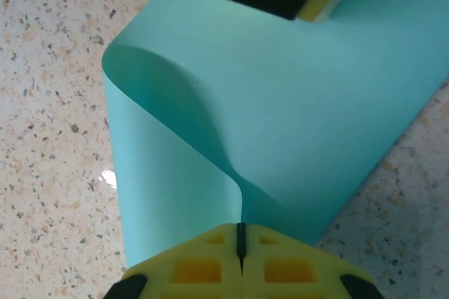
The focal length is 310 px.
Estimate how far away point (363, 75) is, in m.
0.10
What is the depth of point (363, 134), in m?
0.10
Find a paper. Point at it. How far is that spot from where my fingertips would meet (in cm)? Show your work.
Where the fingertips would meet: at (242, 241), depth ≈ 9.3 cm
Paper: at (251, 116), depth ≈ 10.4 cm
Ahead = object depth − fingertip depth = 10.4 − 9.3 = 1.1 cm
Right of the fingertips ≈ 0.3 cm
Down from the fingertips ≈ -3.8 cm
Distance = √(ahead² + right² + down²) = √(1.1² + 0.3² + (-3.8)²) = 4.0 cm
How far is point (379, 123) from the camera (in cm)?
9.4
